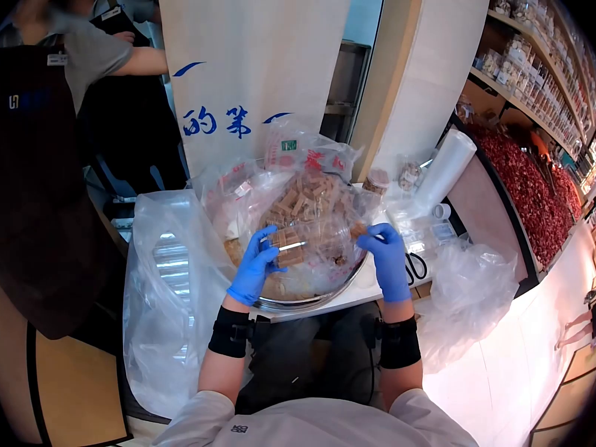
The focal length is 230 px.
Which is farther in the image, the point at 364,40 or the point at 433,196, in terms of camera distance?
the point at 433,196

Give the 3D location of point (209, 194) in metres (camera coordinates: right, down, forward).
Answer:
(-0.239, -0.078, 0.580)

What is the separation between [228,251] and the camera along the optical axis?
1.947 ft

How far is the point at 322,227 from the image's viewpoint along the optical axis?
0.557m

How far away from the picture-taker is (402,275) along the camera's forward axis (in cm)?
36.2

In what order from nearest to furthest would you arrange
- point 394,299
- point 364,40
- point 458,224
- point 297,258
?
1. point 394,299
2. point 297,258
3. point 364,40
4. point 458,224

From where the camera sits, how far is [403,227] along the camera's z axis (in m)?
0.695

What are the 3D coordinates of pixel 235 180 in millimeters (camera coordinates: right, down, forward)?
(-185, -128, 658)

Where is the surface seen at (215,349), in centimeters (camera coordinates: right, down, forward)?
(-15.5, 24.2, 37.0)

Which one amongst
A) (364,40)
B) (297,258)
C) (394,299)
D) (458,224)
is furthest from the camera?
(458,224)

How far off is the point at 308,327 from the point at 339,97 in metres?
0.802

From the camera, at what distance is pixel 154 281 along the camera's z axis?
38.1 cm

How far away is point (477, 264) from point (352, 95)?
0.684m

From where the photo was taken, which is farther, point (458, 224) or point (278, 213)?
point (458, 224)

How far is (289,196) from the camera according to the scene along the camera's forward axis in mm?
588

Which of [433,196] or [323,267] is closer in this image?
[323,267]

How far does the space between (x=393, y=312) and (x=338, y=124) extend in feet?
2.363

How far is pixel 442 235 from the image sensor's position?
2.225 ft

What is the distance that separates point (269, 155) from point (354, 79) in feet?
1.397

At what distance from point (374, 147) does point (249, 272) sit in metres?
0.545

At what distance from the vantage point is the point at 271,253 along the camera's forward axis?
401mm

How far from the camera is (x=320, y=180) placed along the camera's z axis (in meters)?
0.609

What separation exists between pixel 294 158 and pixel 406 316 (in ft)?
1.751
